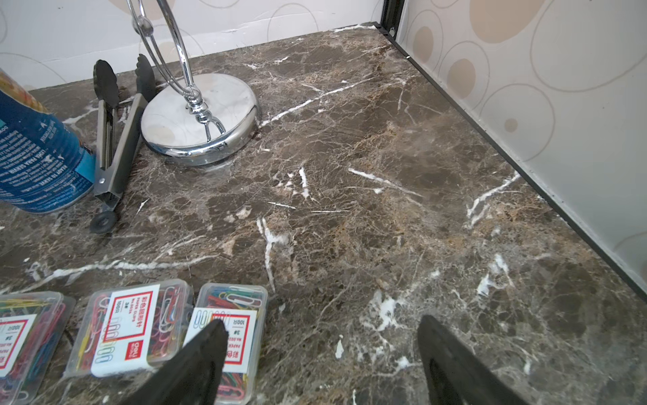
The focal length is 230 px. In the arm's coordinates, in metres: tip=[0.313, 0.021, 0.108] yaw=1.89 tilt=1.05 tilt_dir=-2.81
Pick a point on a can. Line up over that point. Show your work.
Can: pixel (66, 172)
Spot straight below the gripper: (327, 345)
Offset right in the image ~ -0.261 m
Offset up in the image ~ 0.136 m
Image right, in the arm's axes = (cos(yaw), sin(yaw)) = (cos(1.89), sin(1.89)) = (-0.314, 0.949)
Image up, in the arm's axes = (-sin(yaw), cos(yaw)) = (-0.949, -0.314)
Move = offset right * image right + offset up * image up = -0.261 * (-0.314, 0.949) + 0.136 * (-0.949, -0.314) = (-0.047, -0.290) m
Goal = tip + move = (0.313, 0.021) + (-0.047, -0.290) = (0.266, -0.269) m
Length of the move = sqrt((-0.047)**2 + (-0.290)**2) = 0.294 m
Already lined up (within 0.02 m)? 0.294 >= 0.02, so no
